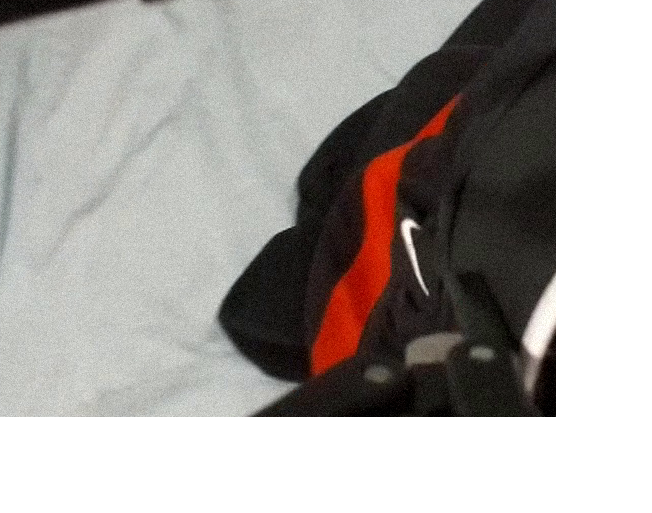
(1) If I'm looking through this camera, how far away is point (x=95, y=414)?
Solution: 603 mm.
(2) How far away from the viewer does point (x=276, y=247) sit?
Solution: 512 mm.
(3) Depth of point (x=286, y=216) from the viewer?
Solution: 542 mm.
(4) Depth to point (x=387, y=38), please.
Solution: 524 mm.
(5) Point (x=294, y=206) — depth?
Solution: 539 mm.
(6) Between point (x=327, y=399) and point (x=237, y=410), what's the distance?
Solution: 440 mm.
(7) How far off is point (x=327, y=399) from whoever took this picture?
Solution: 111 mm.
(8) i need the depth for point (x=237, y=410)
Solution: 534 mm.
